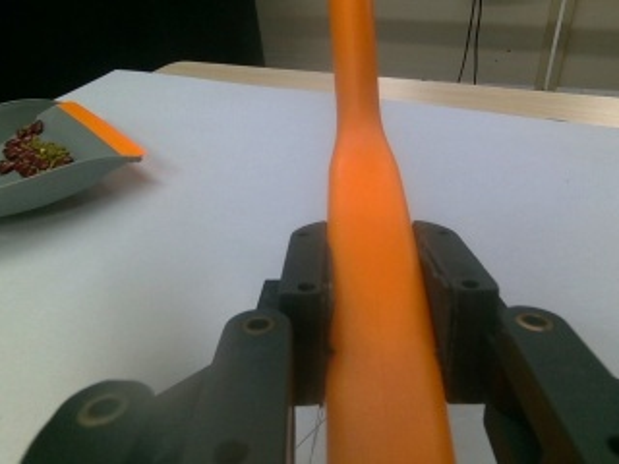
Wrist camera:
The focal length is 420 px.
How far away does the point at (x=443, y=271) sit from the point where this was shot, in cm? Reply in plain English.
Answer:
The range from the camera to the point at (x=443, y=271) is 8.1 cm.
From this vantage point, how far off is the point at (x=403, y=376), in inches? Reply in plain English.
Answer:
The estimated depth of the point at (x=403, y=376) from the camera is 3.0 in.
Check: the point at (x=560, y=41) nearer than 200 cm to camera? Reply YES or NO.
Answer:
YES
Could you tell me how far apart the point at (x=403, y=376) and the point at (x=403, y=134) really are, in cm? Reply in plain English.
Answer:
The distance from the point at (x=403, y=376) to the point at (x=403, y=134) is 28.8 cm.
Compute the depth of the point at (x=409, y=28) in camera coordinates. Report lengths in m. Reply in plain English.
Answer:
From the lens, the point at (x=409, y=28) is about 1.347 m away.
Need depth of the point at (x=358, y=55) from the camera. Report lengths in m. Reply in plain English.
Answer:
The point at (x=358, y=55) sits 0.154 m from the camera.
